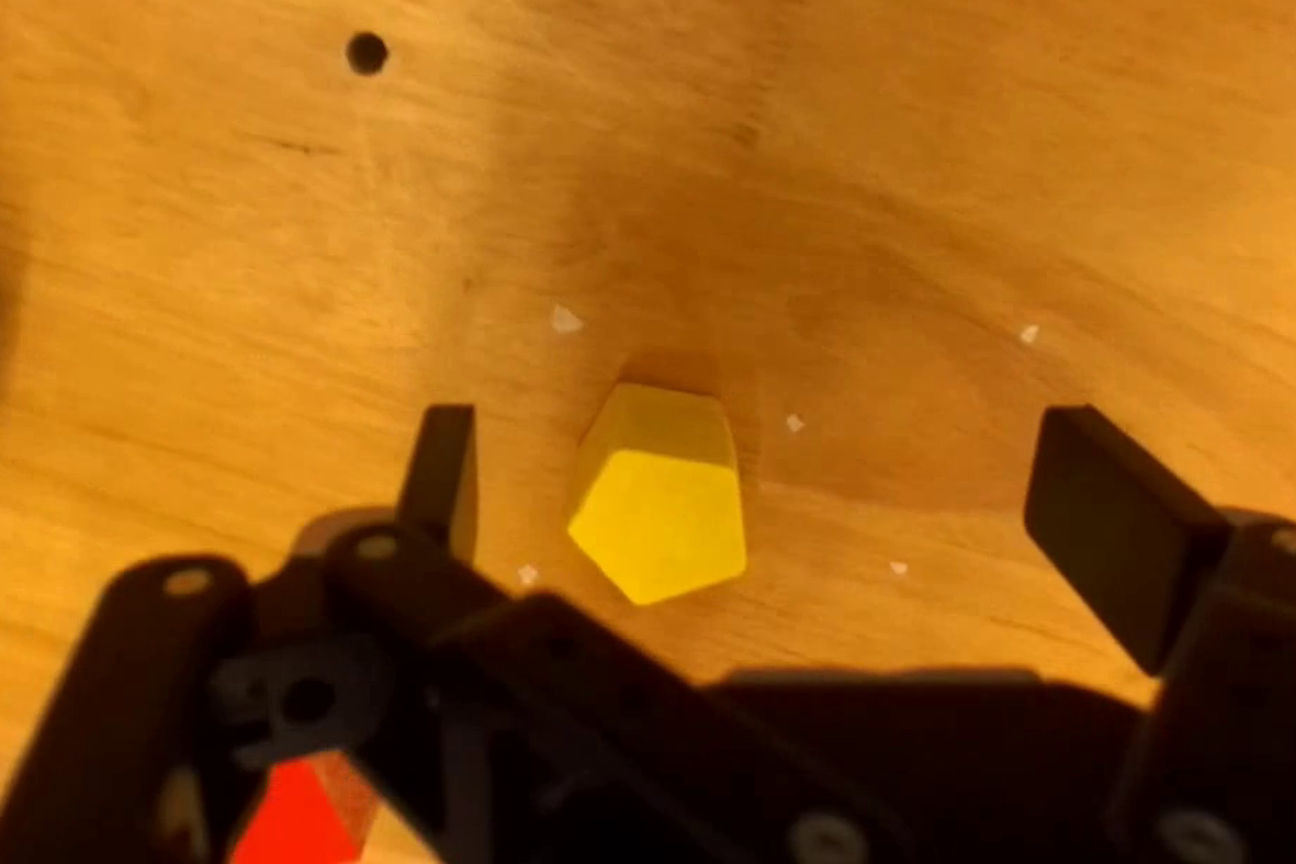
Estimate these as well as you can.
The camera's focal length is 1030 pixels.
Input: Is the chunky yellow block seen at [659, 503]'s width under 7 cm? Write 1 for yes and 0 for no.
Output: 1
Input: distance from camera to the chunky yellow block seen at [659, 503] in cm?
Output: 21.0
